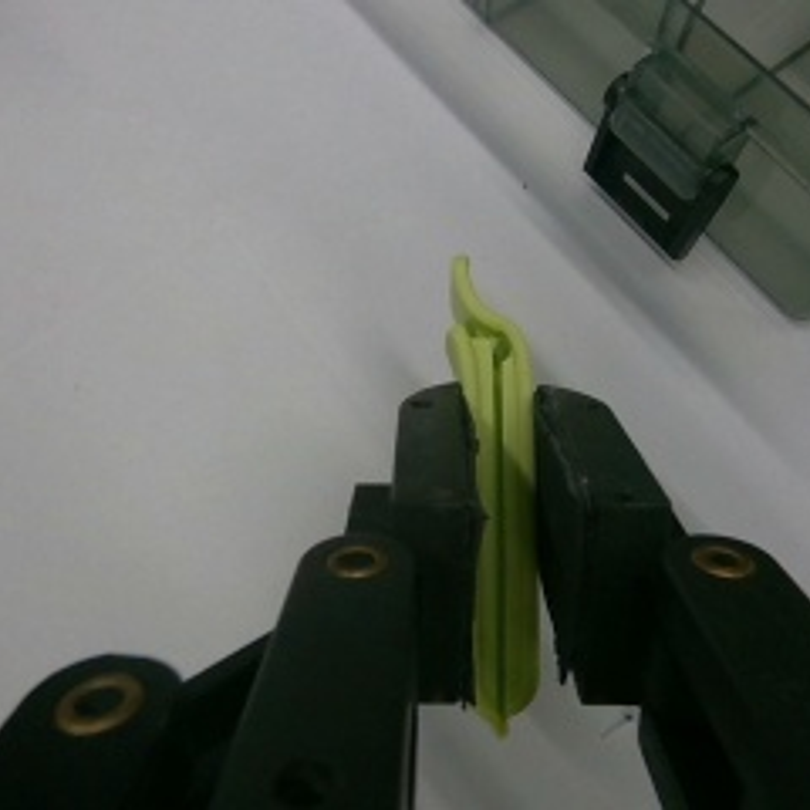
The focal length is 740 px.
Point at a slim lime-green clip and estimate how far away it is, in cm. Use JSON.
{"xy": [484, 342], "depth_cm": 9.0}
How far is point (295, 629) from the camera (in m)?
0.06
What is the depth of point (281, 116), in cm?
15.9
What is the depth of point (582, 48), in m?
0.14
